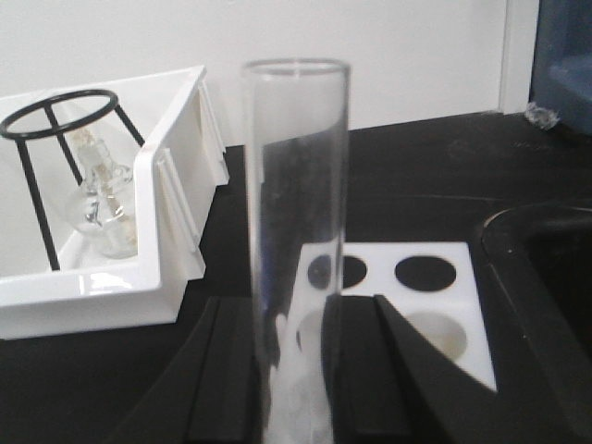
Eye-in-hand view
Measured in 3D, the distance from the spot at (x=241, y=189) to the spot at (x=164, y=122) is 14 centimetres.
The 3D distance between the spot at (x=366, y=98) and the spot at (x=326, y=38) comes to 8 centimetres.
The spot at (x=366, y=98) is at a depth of 49 centimetres.
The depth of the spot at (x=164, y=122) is 31 centimetres.
